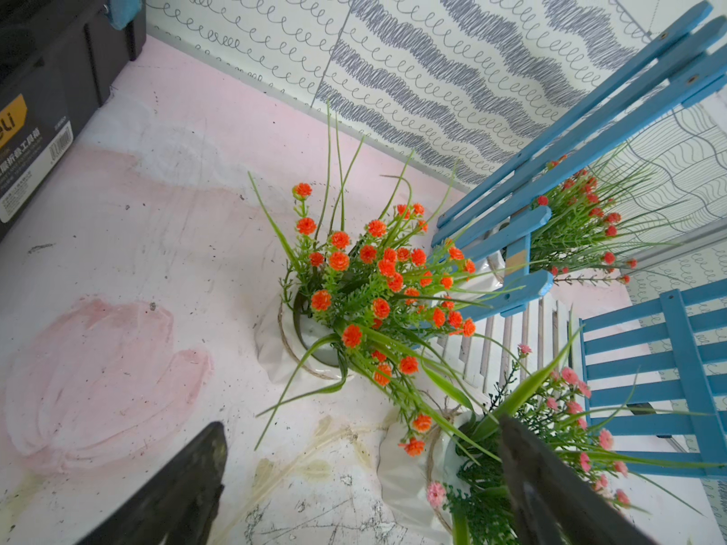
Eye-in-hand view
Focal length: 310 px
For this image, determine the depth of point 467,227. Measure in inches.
13.9 in.
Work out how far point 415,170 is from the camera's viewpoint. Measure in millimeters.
473 mm.
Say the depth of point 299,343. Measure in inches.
8.1 in.
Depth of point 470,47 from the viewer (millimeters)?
364 mm.
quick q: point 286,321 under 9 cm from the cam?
Nope.
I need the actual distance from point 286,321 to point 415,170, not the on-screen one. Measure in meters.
0.349 m.
